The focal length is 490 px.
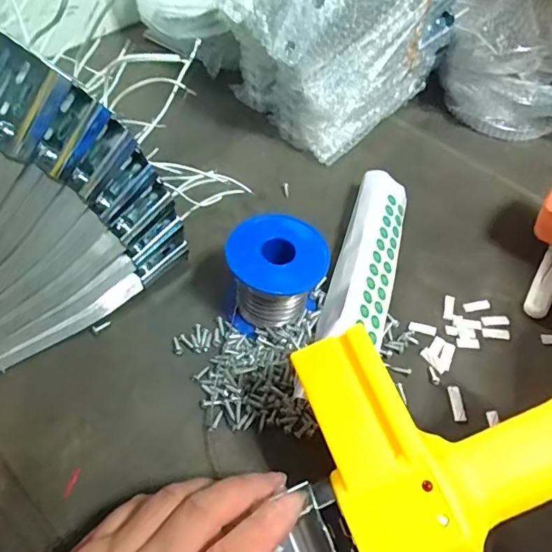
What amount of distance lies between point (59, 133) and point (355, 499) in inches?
8.88

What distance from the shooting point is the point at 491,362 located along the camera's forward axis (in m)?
0.347

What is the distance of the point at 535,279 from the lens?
39.0 centimetres

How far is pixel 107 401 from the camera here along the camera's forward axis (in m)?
0.307

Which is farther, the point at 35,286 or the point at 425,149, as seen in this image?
the point at 425,149

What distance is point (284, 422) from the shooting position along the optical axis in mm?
306

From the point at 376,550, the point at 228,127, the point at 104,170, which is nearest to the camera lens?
the point at 376,550

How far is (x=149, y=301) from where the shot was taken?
1.168 ft

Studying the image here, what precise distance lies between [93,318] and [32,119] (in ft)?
0.494

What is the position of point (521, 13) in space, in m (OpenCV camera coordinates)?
(0.233, -0.249, 0.467)

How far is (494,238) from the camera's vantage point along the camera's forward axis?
0.425 meters

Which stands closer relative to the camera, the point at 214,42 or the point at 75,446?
the point at 75,446

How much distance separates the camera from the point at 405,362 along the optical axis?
1.121 feet

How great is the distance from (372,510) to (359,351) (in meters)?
0.072

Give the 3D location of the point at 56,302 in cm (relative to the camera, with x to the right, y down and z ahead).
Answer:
(-13.6, 1.6, 30.7)

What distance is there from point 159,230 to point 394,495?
214mm

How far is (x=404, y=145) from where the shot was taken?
0.491 metres

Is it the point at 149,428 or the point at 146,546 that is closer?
the point at 146,546

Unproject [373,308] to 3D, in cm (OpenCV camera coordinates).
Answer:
(6.9, 2.3, 34.9)

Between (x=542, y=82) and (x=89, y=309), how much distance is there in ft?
1.564

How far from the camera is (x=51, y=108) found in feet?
0.768

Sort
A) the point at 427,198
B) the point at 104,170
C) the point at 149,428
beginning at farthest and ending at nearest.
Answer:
the point at 427,198, the point at 149,428, the point at 104,170
